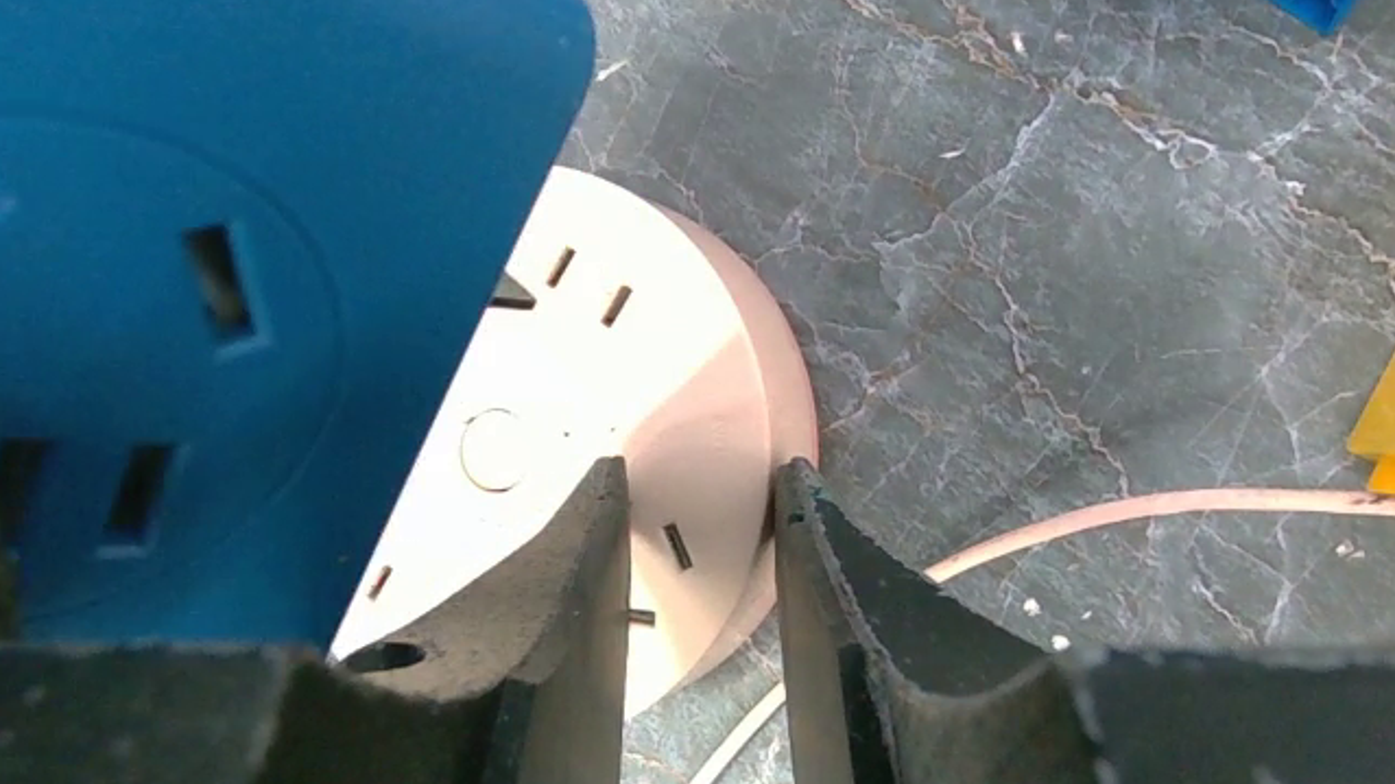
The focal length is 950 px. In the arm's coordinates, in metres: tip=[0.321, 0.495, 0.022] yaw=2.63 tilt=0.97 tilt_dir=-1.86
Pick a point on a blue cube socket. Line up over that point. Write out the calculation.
Blue cube socket: at (193, 92)
Where the gripper would land: (707, 476)
Offset right in the image ≈ 0.010 m (as if seen from straight overhead; perspective puts the point's pixel left of the landing spot)
Offset up in the image ≈ 0.024 m
Image right, in the arm's axes = (cos(yaw), sin(yaw)) = (cos(2.63), sin(2.63)) = (-0.872, 0.490)
Image up, in the arm's axes = (-sin(yaw), cos(yaw)) = (-0.490, -0.872)
Move = offset right * image right + offset up * image up = 0.010 * (-0.872, 0.490) + 0.024 * (-0.490, -0.872) = (-0.020, -0.016) m
New position = tip + move = (0.321, 0.495) + (-0.020, -0.016) = (0.301, 0.479) m
Distance to move = sqrt((-0.020)^2 + (-0.016)^2) = 0.026 m
Lined up to begin with (within 0.02 m)? 0.026 >= 0.02, so no
